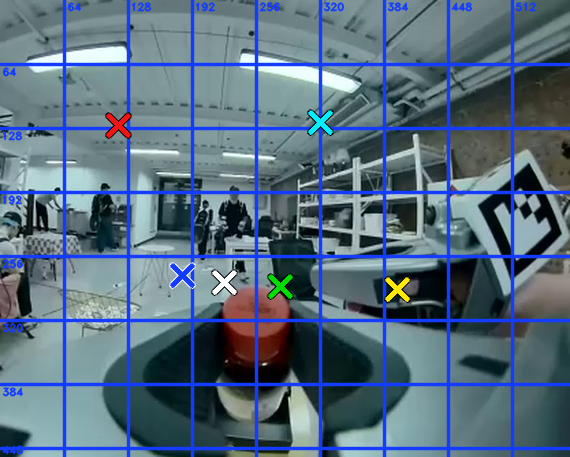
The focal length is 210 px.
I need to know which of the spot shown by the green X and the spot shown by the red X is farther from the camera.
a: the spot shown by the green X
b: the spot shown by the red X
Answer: b: the spot shown by the red X
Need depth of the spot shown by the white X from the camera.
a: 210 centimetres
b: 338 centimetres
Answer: b: 338 centimetres
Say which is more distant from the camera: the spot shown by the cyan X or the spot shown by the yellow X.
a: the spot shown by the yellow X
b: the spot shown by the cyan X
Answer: b: the spot shown by the cyan X
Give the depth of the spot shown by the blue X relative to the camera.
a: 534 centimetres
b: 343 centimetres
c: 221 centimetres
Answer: b: 343 centimetres
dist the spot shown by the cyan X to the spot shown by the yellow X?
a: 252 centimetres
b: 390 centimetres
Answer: b: 390 centimetres
